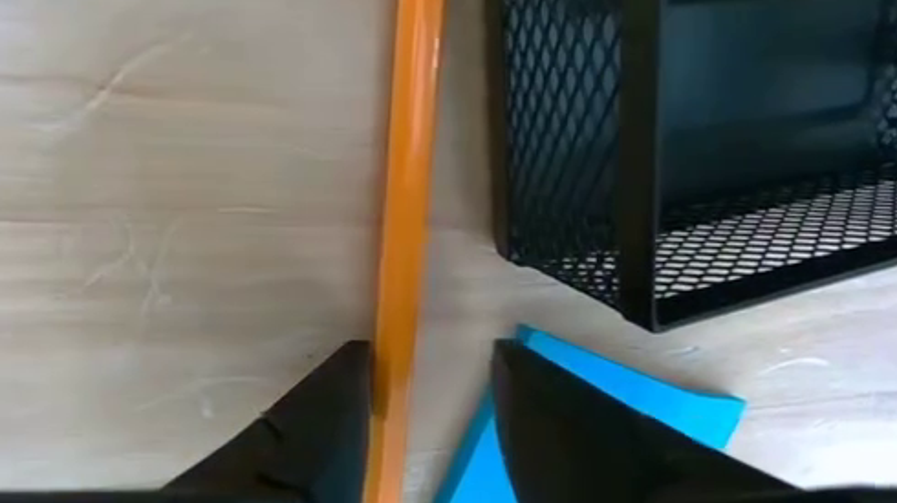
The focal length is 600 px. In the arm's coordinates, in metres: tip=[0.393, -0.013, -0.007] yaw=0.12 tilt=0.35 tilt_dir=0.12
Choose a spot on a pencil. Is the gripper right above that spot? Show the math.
Pencil: at (405, 233)
Where the gripper would land: (422, 360)
Offset right in the image ≈ -0.005 m
Offset up in the image ≈ 0.026 m
Image right, in the arm's axes = (cos(yaw), sin(yaw)) = (cos(0.12), sin(0.12)) = (0.993, 0.120)
Image up, in the arm's axes = (-sin(yaw), cos(yaw)) = (-0.120, 0.993)
Move = offset right × image right + offset up × image up = -0.005 × (0.993, 0.120) + 0.026 × (-0.120, 0.993) = (-0.008, 0.025) m
Target = tip + move = (0.393, -0.013) + (-0.008, 0.025) = (0.385, 0.012) m
Distance to move = √((-0.008)² + 0.025²) = 0.026 m
Lined up (within 0.02 m)? 0.026 ≥ 0.02, so no
